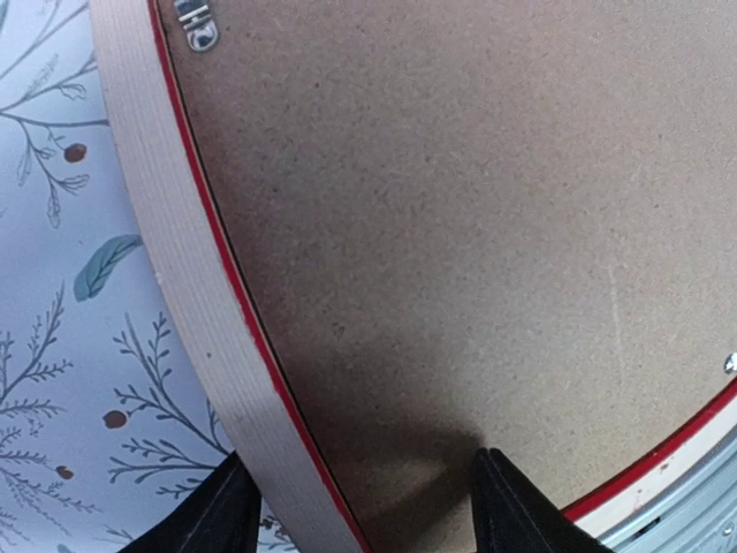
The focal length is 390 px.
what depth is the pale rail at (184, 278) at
About 7.5 centimetres
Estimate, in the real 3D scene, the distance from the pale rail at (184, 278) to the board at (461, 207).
About 6.4 centimetres
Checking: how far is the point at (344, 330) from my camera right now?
About 9.2 centimetres
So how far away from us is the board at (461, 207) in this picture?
About 9.1 centimetres
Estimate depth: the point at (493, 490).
About 7.9 centimetres
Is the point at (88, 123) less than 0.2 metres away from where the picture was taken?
Yes
